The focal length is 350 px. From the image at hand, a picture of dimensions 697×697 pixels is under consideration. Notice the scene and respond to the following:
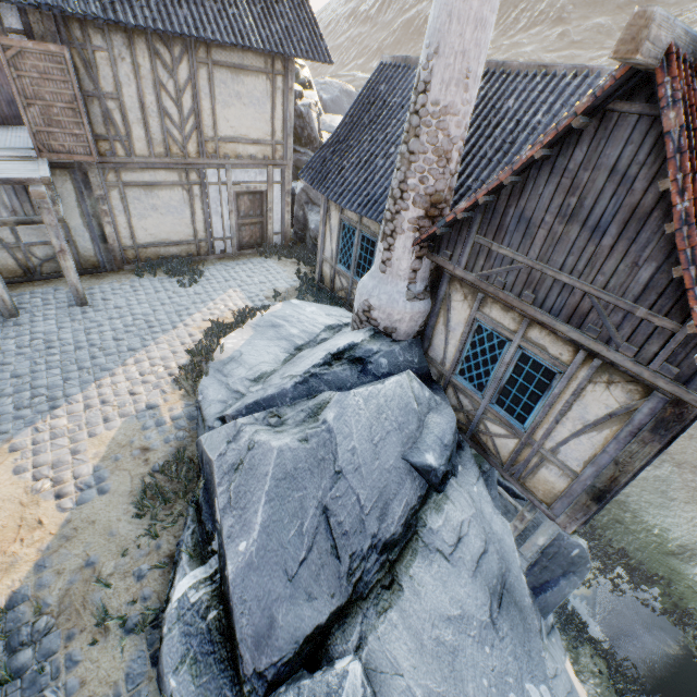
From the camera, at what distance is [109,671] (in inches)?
148

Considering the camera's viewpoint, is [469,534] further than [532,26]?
No

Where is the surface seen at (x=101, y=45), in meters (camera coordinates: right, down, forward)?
(-5.62, -6.91, 7.95)

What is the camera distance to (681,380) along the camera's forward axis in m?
3.82

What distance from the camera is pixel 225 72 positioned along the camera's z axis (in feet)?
31.2

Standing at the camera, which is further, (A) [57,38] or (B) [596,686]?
(B) [596,686]

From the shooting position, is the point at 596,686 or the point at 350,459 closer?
the point at 350,459

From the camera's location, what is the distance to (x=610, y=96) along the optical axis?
362 cm

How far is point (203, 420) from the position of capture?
6078 millimetres

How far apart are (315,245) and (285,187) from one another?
2185 millimetres

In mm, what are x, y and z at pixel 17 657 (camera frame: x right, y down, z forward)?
(-3566, 3331, 3760)

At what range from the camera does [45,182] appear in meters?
7.29

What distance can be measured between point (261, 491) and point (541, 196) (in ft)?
16.8

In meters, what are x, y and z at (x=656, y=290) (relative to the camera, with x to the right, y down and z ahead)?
(3.35, -0.63, 3.79)

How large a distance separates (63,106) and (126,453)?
803 centimetres

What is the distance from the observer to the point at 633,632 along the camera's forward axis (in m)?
13.2

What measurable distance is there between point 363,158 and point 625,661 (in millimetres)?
18955

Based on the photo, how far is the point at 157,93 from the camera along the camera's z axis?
351 inches

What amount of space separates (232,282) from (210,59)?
580cm

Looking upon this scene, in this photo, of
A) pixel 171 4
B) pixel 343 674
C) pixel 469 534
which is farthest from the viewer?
pixel 171 4

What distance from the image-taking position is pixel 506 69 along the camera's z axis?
699 centimetres

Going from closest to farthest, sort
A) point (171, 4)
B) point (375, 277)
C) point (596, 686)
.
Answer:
point (375, 277) → point (171, 4) → point (596, 686)

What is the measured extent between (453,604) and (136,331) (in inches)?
332
